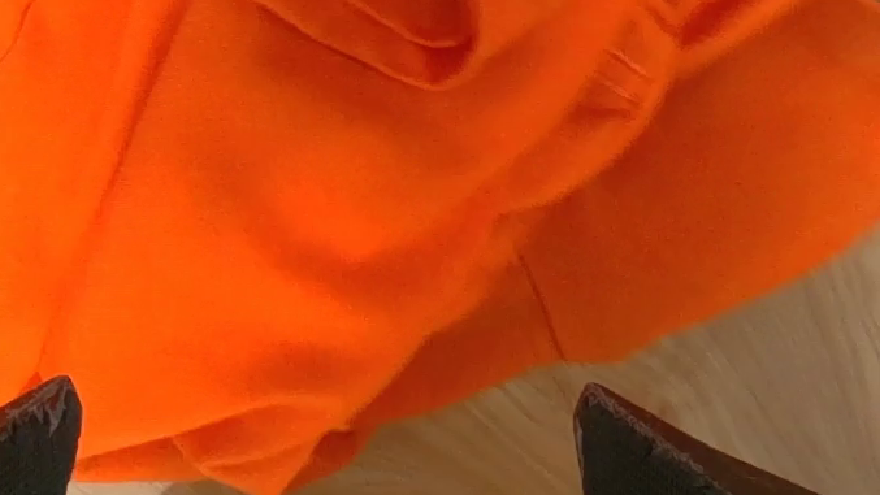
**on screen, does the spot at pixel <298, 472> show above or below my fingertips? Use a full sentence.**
The spot at pixel <298, 472> appears below the fingertips in the photo.

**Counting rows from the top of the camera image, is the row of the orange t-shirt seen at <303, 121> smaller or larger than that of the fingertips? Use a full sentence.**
The row number is smaller for the orange t-shirt seen at <303, 121>.

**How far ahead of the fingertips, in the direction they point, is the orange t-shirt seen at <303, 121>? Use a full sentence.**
Measured along the approach axis, the fingertips are short of the orange t-shirt seen at <303, 121> by 7.2 centimeters.

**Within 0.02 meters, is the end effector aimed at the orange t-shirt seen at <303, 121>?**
yes

